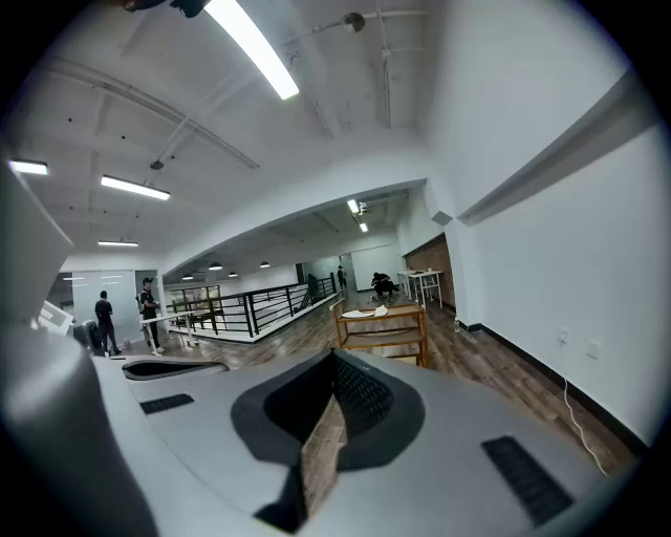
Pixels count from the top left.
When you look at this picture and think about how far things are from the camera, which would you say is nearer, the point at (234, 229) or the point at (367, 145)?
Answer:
point at (367, 145)
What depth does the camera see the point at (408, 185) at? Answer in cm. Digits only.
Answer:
197
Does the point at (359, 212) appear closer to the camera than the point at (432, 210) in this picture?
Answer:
no
